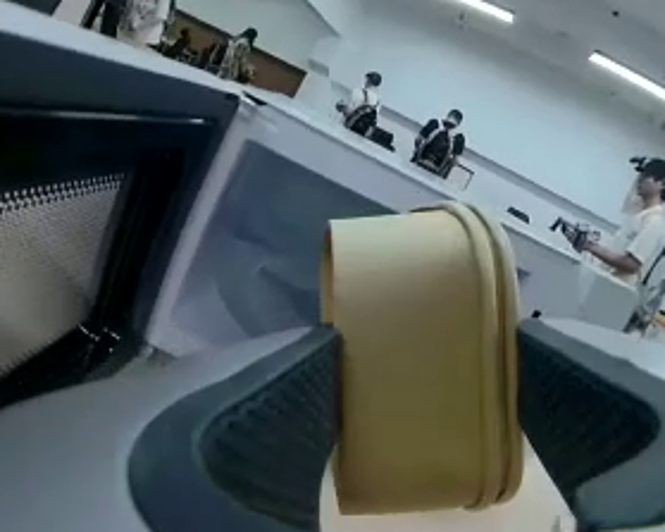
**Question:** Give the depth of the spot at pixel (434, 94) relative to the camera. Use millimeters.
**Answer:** about 4337 mm

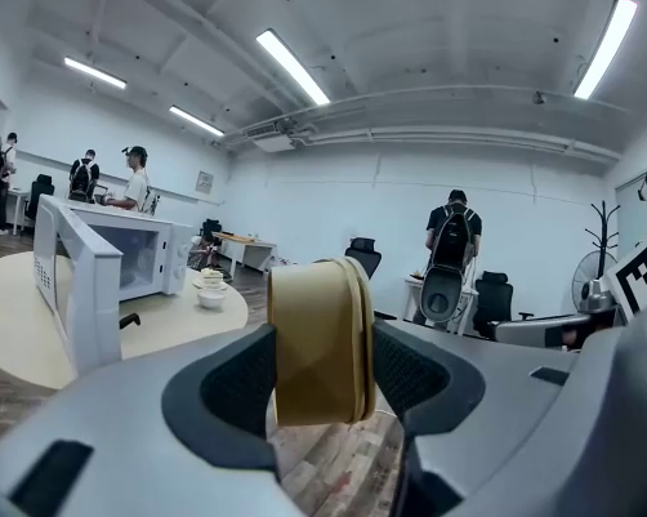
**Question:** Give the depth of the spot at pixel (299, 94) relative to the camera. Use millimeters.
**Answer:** about 2628 mm

